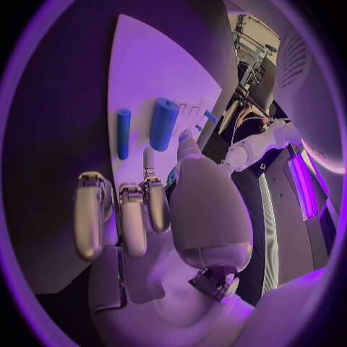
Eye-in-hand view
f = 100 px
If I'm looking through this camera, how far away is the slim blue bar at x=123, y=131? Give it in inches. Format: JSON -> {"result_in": 3.5}
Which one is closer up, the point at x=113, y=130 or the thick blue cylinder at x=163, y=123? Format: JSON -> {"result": "point at x=113, y=130"}
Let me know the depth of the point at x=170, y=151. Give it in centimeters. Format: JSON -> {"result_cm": 26.7}
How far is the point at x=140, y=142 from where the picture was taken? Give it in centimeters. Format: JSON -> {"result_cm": 14.9}
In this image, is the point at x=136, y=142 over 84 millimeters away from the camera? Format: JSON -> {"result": true}
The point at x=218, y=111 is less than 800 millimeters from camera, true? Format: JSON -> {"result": true}
